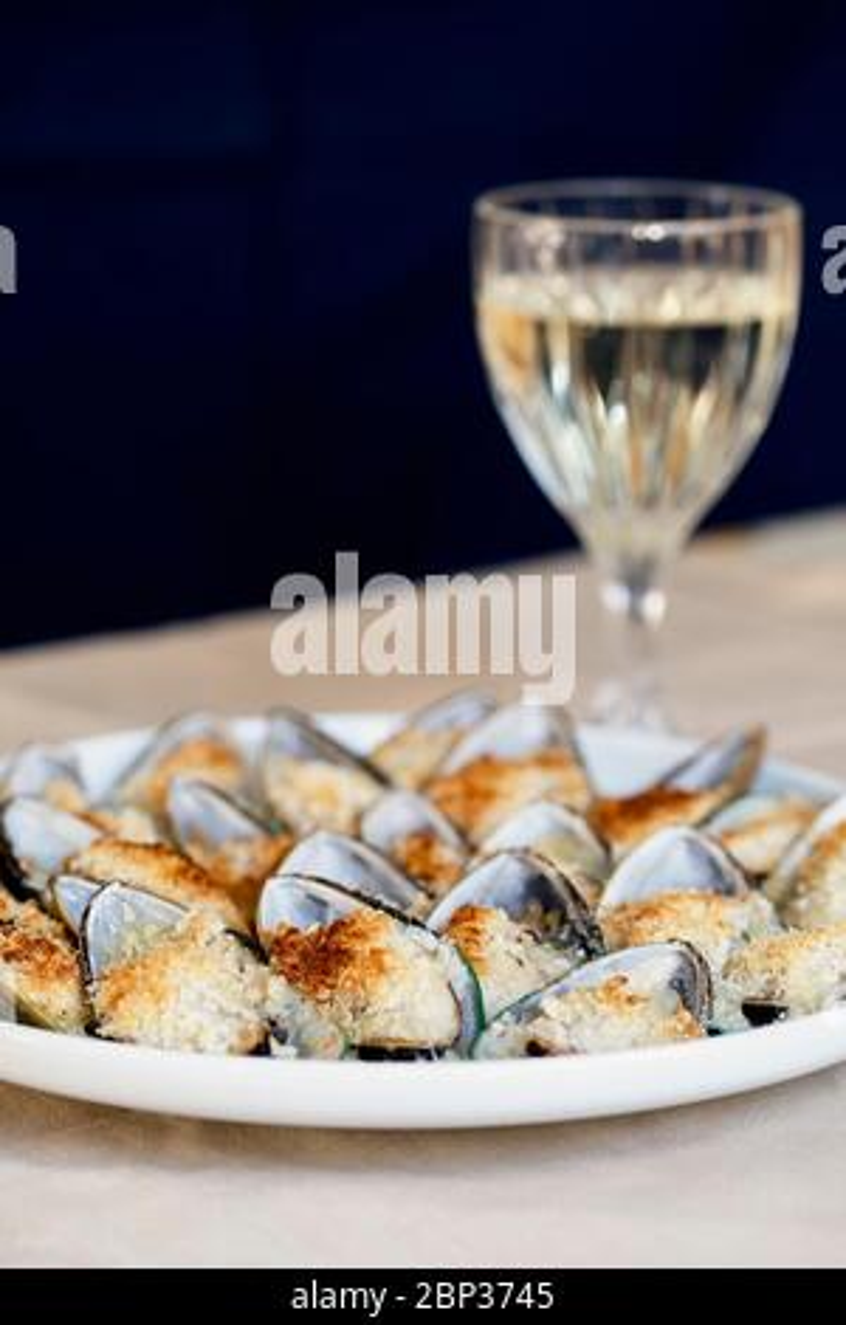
Find the depth of the wine glass. [cm]
77 centimeters

Is the spot at (494, 1106) nearer to the camera than the spot at (683, 432), or the other way round?
The spot at (494, 1106)

How far is it from the wine glass near (633, 367) over to the spot at (494, 1106), in cm?
25 centimeters

Distance from camera: which is greater, the spot at (342, 776) or the spot at (373, 1134)?
The spot at (342, 776)

I want to know how far the spot at (342, 776) is from the spot at (683, 432). [cm]
14 centimeters

